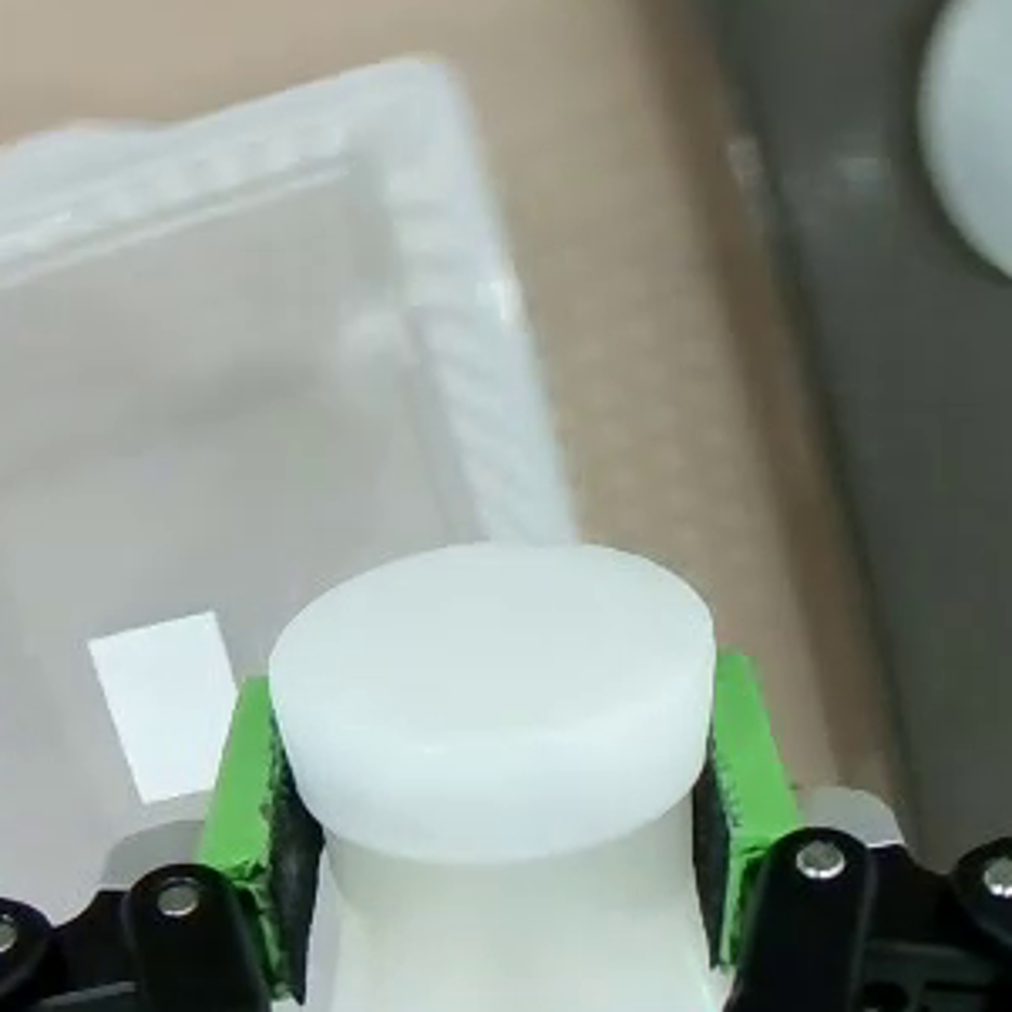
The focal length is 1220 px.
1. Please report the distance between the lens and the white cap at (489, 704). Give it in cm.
about 12.4 cm
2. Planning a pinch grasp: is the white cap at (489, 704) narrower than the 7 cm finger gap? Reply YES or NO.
YES
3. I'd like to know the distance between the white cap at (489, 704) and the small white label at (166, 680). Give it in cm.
about 21.6 cm
